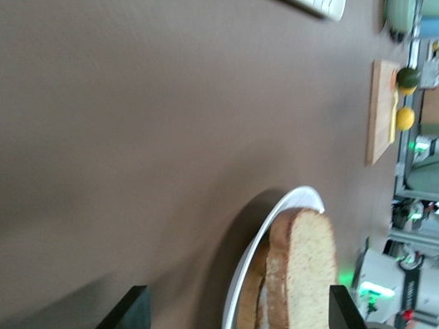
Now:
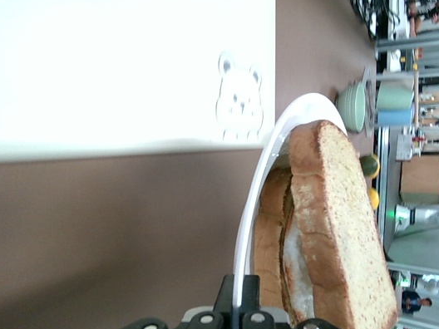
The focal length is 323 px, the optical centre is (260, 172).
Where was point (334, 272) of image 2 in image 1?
moved
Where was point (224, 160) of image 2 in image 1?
[304, 27]
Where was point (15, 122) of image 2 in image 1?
out of view
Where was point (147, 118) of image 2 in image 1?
out of view
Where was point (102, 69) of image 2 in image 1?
out of view
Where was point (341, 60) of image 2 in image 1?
out of view
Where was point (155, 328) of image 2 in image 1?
on the gripper
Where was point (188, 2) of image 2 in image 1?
out of view
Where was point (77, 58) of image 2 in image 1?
out of view
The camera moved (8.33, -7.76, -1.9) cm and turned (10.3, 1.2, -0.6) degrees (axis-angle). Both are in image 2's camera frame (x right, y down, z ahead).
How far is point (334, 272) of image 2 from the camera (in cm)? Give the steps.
Match in image 1: it moved, so can't triangulate
Depth by eye ~ 15.6 cm
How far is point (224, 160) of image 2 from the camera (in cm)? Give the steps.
Match in image 1: (304, 27)
Lens distortion: small
Without the rotation = (304, 27) rotated by (-10.3, -1.2, 0.6) degrees = (296, 93)
Shift in x = 296 - 224 = 72 px
Pixels from centre = 296 - 260 = 36 px
Depth = (focal length * move right - pixels from centre * move ahead) / shift = (323 * 8.33 - 36 * (-1.9)) / 72 = (2690.59 - (-68.4)) / 72 = 2758.99 / 72 = 38.3 cm
